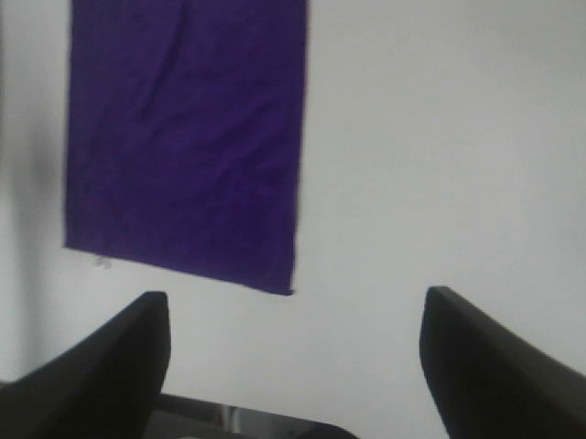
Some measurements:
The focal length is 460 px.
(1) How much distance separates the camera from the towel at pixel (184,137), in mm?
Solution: That's 426 mm.
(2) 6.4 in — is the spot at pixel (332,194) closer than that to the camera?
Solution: No.
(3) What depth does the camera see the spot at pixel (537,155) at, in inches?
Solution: 11.9 in.
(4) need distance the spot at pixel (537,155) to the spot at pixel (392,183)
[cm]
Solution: They're about 9.7 cm apart.
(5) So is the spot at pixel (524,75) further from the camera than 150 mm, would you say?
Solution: Yes.
